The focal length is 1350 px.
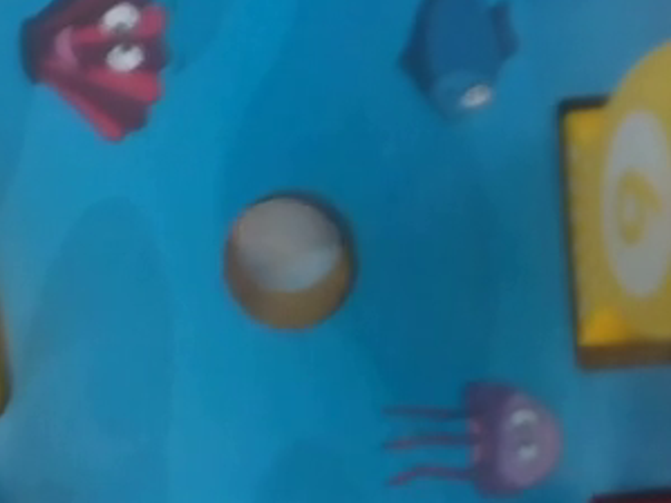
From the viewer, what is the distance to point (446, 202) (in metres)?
0.14

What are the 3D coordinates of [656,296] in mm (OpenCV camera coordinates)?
(30, 4, 128)

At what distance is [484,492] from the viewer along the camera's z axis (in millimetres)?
138

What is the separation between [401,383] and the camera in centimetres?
13.8

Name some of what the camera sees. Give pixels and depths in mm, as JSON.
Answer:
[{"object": "board", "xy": [142, 392], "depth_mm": 134}]

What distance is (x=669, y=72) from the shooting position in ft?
0.41

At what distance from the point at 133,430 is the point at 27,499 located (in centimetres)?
1.3

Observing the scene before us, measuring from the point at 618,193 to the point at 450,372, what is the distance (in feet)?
0.08

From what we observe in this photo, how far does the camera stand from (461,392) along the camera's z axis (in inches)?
5.46

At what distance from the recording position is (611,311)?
138 millimetres

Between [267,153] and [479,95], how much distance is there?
0.02 m

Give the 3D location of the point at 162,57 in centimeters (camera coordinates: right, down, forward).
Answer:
(-1.8, -2.0, 13.9)

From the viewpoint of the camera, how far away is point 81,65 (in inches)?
5.41

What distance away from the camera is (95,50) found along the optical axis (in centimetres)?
13.8
